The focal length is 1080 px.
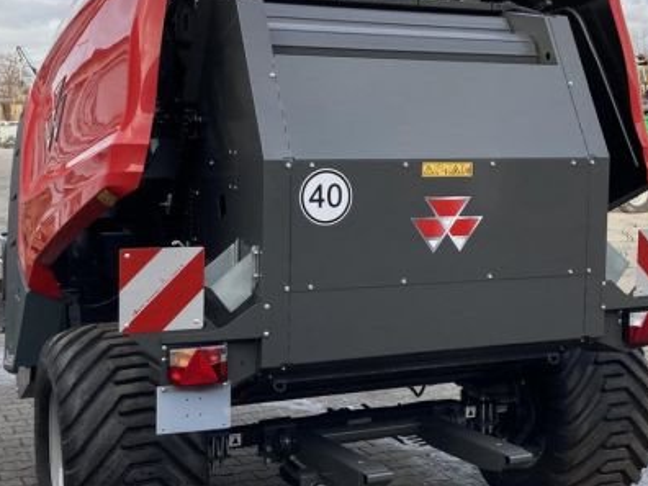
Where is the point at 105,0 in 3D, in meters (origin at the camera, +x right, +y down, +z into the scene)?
(-0.83, -0.93, 4.18)

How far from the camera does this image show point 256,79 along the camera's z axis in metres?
3.65

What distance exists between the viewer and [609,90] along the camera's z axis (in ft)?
14.7

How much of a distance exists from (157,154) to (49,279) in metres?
0.88

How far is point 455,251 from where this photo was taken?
381 cm

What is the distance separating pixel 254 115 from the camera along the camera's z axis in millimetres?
3604

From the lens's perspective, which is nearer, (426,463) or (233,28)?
(233,28)

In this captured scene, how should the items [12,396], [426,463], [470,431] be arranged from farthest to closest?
[12,396], [426,463], [470,431]

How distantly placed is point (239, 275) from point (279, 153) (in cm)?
45

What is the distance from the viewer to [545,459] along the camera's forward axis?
4587 mm

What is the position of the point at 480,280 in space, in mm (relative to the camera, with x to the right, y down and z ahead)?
(562, 135, 3863)

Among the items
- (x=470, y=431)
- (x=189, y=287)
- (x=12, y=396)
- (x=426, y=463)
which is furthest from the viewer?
(x=12, y=396)

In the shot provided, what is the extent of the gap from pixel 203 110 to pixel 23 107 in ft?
6.29

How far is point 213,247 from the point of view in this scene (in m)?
4.06

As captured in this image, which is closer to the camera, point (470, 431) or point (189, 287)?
point (189, 287)

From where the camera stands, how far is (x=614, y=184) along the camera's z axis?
15.3ft

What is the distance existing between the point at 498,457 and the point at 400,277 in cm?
88

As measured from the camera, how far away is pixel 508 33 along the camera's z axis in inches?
169

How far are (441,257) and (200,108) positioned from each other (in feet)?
3.58

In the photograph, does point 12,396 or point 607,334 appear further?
point 12,396

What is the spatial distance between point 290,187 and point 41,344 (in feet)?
7.47

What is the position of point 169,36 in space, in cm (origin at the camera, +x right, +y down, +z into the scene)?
(-59, -80, 419)

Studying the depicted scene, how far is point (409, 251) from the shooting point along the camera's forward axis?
374 cm
